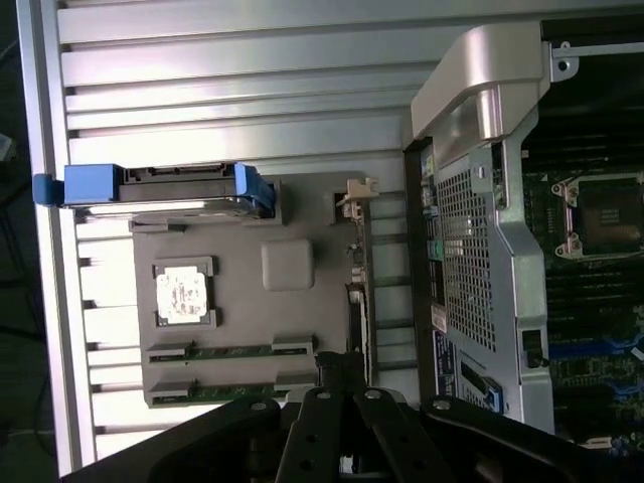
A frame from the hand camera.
- true distance point (417,204) to the ram stick @ (231,352): 210mm
- depth at point (19,457): 1205mm
- the processor chip @ (185,297) → the stand @ (243,323) length: 56mm
- estimated depth of the processor chip @ (185,297): 348mm
- distance from camera to the stand @ (243,323): 361mm
